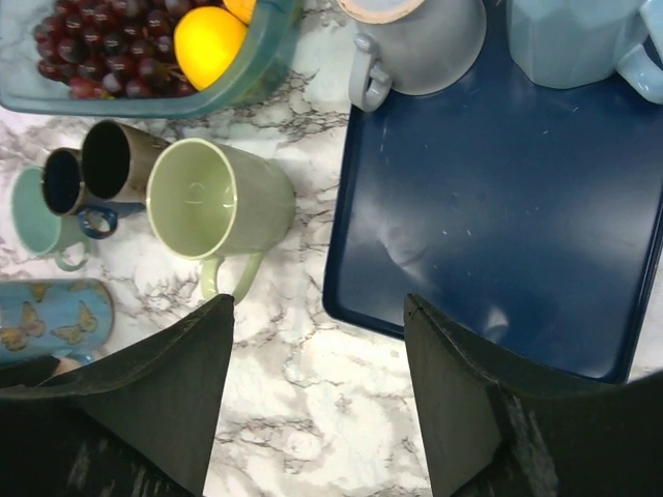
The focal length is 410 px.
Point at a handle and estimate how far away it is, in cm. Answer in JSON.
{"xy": [369, 80], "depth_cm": 28.3}
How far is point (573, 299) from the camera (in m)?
0.267
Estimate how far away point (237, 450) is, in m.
0.396
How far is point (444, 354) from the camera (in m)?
0.092
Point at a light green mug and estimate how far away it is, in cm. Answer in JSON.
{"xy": [220, 201], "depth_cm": 35.9}
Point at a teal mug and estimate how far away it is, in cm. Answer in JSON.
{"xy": [60, 318], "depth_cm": 40.6}
